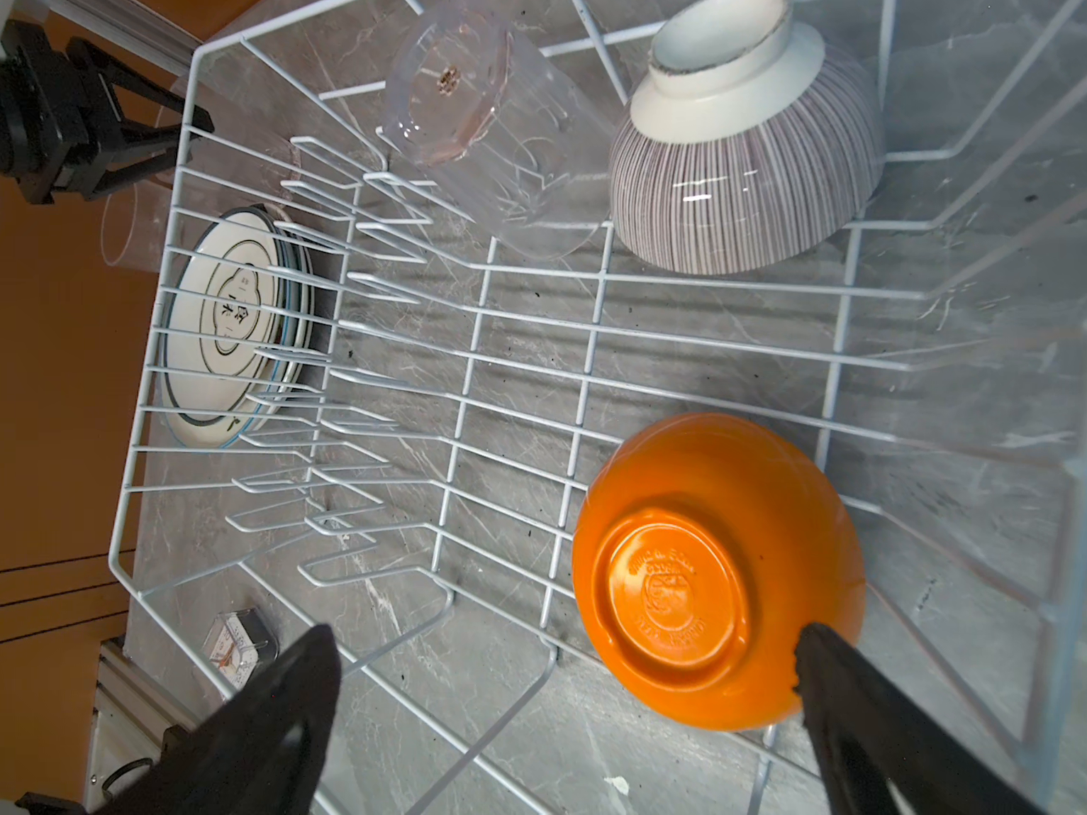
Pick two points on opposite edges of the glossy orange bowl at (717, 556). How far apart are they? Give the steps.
Real size ≈ 10.1 cm
Edges: (620, 680), (810, 460)
Size in pixels = √((810 − 620)² + (680 − 460)²) = 291 px
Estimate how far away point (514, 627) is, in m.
0.285
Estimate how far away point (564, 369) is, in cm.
28.4
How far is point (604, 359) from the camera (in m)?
0.271
